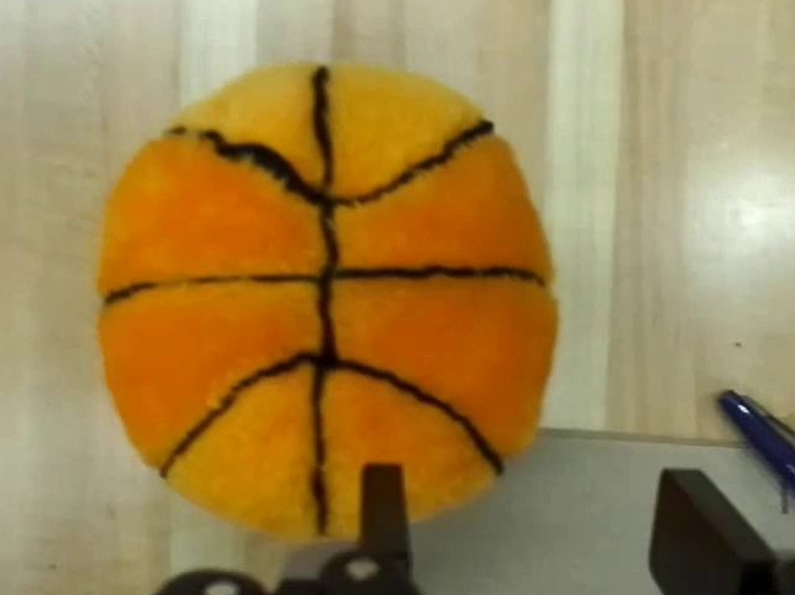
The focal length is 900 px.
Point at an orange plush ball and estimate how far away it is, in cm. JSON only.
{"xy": [329, 317], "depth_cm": 21.7}
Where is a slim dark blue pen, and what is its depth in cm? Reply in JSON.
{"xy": [774, 447], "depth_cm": 31.8}
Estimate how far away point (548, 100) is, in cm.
32.1
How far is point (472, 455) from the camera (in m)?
0.237
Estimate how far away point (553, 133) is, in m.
0.322
